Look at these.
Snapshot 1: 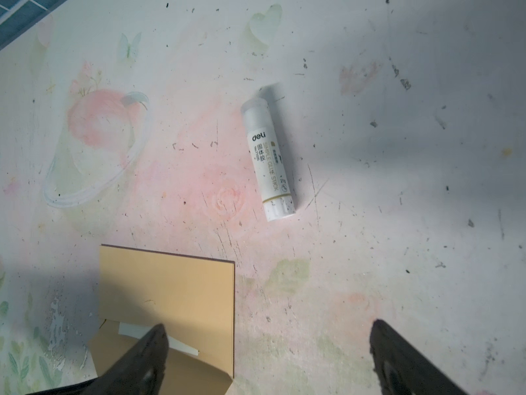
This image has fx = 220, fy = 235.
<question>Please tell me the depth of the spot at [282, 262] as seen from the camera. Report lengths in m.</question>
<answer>about 0.201 m</answer>
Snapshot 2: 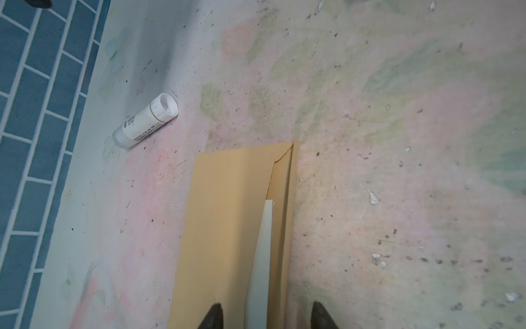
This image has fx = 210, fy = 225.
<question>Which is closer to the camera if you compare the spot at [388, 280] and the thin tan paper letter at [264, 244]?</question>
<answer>the spot at [388, 280]</answer>
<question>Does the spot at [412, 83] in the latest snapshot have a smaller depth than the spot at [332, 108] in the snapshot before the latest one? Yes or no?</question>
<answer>yes</answer>
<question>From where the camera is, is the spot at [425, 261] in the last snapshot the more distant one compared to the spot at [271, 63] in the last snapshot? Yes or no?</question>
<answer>no</answer>
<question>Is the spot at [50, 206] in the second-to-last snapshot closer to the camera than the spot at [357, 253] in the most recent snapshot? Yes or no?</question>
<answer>no</answer>
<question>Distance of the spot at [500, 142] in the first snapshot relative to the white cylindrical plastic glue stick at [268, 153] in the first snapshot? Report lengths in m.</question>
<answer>about 0.154 m</answer>
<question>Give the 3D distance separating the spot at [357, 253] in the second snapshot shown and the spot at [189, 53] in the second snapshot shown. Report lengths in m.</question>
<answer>about 0.280 m</answer>
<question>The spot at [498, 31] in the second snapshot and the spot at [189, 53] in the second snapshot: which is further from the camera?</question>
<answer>the spot at [189, 53] in the second snapshot</answer>
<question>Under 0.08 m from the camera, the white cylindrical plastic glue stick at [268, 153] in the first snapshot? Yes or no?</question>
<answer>no</answer>
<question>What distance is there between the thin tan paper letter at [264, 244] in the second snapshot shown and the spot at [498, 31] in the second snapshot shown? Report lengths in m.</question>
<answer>about 0.173 m</answer>
